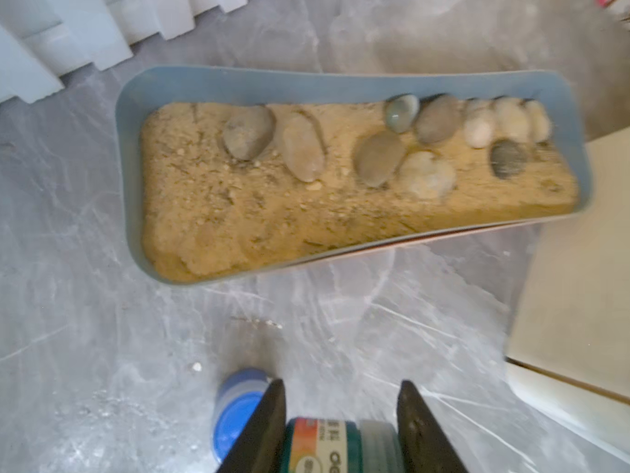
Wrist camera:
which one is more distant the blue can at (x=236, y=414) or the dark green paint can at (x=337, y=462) The blue can sits farther back.
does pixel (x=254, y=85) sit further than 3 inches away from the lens yes
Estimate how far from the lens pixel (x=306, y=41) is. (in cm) That's 20.2 centimetres.
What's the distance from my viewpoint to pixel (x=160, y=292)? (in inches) Depth: 6.8 inches.
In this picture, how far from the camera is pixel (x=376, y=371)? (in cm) Around 19.2 centimetres.
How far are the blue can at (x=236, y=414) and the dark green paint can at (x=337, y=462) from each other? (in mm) roughly 86 millimetres
